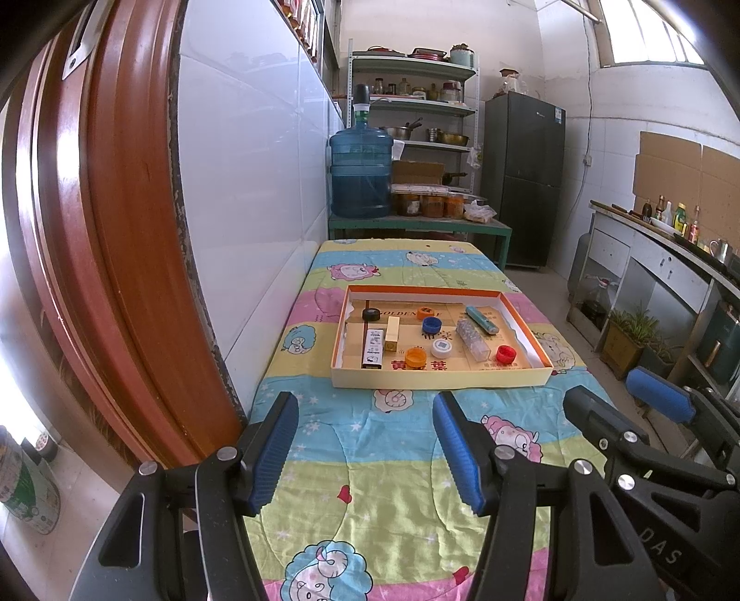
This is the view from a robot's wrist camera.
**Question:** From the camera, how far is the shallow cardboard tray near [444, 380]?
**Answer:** 334 mm

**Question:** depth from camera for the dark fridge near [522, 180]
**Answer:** 1744 mm

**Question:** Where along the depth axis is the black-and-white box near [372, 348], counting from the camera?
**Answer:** 391 mm

